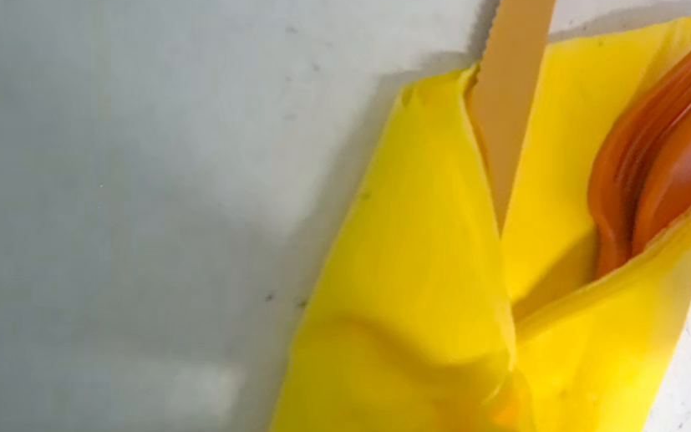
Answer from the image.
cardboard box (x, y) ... No cardboard box visible.
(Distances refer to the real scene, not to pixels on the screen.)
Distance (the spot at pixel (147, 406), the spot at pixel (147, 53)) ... 4.6 cm.
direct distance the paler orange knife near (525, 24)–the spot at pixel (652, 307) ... 6.6 cm.
